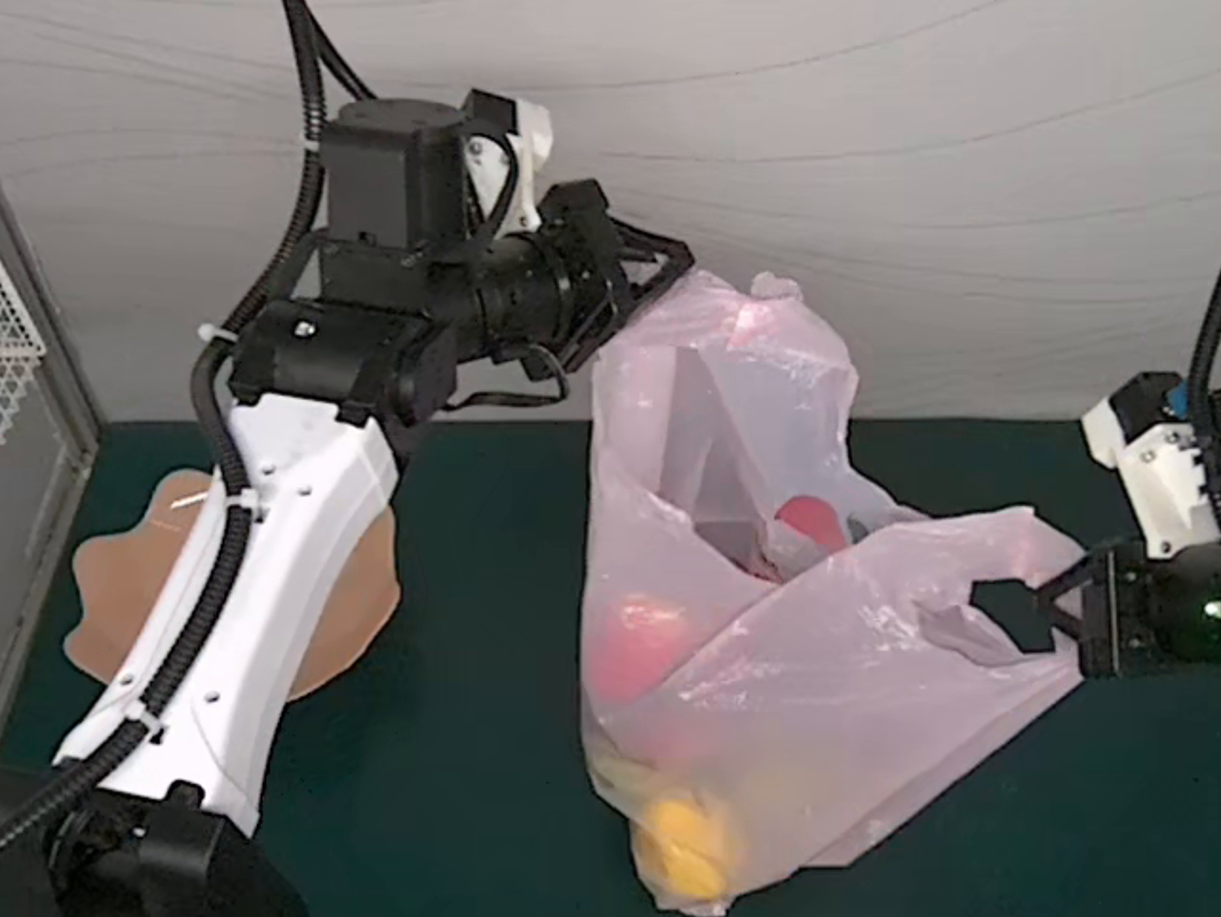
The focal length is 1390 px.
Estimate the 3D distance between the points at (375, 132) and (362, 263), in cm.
5.7
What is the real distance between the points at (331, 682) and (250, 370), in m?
0.441
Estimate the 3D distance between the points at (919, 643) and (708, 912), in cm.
27.2
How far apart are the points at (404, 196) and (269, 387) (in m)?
0.104
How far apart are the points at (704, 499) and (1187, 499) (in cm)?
38.7
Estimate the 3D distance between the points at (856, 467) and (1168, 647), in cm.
23.3
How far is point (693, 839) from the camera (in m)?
0.898
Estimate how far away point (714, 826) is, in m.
0.897
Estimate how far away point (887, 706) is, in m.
0.801
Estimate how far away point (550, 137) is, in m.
0.757
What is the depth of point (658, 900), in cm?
92.1
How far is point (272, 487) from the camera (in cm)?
55.7
